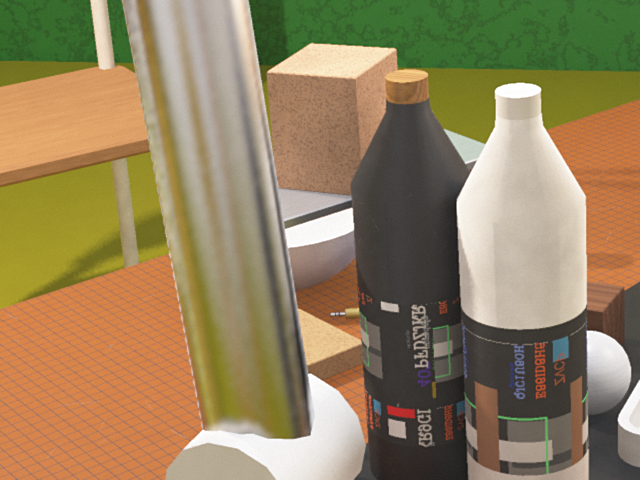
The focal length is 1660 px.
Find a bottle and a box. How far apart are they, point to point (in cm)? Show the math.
Bottle: pixel (523, 302), depth ≈ 111.9 cm
Box: pixel (326, 113), depth ≈ 121.5 cm
Offset across the image ≈ 18.9 cm
Depth offset = 121.5 − 111.9 = 9.6 cm
Distance = √(offset across the image² + depth offset²) = √(18.9² + 9.6²) = 21.2 cm
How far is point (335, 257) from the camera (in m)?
1.542
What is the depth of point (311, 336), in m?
1.450
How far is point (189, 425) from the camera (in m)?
1.358
